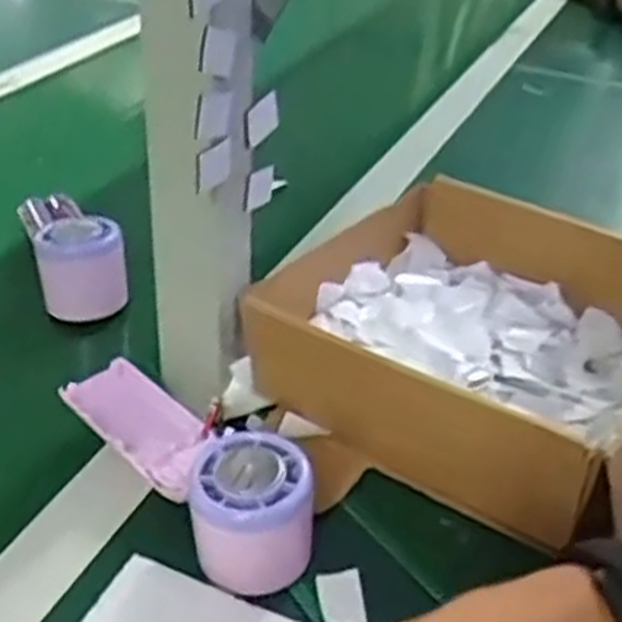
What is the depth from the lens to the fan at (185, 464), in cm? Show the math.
Opposite edges: (116, 358), (297, 578)
Physical size parallel to the image plane ≈ 14.4 cm
Size in pixels = √((297 − 116)² + (578 − 358)²) = 285 px
Focal length ≈ 900 px
Depth = focal length × physical size ÷ size in pixels = 900 × 14.4 ÷ 285 = 45.5 cm
